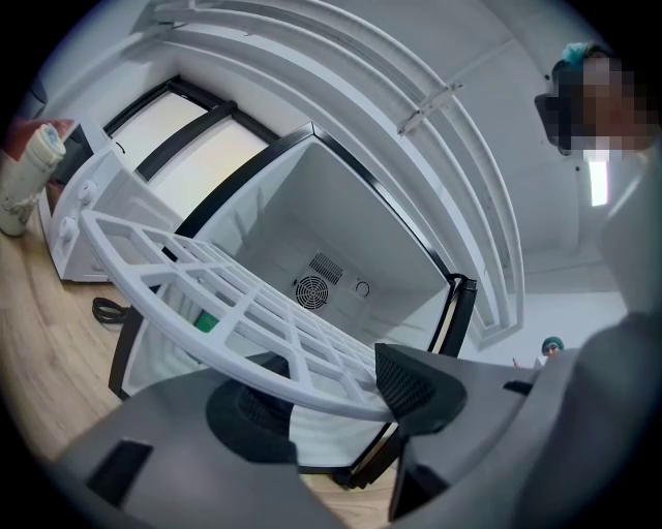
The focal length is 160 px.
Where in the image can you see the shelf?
(206,301)

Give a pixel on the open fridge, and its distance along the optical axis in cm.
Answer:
[340,227], 32.0 cm

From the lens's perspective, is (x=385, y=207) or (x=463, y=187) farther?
(x=463, y=187)

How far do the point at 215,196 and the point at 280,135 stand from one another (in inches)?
43.77

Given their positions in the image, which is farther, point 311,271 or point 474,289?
point 311,271

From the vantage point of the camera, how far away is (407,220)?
0.770ft

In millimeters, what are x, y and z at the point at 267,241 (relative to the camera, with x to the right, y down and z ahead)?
(-152, -55, 340)

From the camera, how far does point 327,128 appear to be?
699mm

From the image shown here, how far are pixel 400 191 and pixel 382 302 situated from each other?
80.6 cm

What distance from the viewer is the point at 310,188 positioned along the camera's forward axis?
0.847 feet

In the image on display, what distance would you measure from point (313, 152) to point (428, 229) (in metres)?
1.061

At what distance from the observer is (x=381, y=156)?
33.96 inches

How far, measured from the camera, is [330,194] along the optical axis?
0.827 feet

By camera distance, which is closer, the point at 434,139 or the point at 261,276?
the point at 261,276

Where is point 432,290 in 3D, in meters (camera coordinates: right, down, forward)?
(0.215, 0.056, 0.301)

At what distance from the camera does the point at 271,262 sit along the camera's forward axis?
1.121ft

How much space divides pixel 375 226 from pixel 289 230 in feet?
0.683

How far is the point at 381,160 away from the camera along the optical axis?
2.894 ft

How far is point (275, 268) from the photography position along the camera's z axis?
344mm
